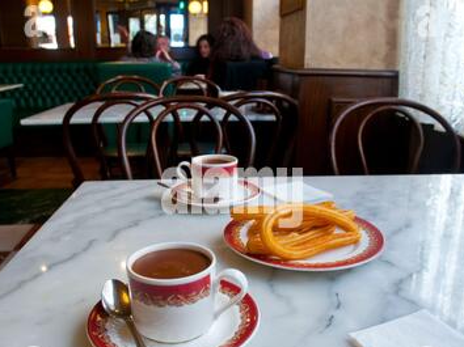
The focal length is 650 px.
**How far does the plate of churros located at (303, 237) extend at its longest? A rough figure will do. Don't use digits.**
seven inches

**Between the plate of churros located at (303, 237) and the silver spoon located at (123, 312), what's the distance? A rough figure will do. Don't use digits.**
ten inches

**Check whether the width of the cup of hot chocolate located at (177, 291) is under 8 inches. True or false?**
true

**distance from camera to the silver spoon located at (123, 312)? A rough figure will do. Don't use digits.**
twenty-four inches

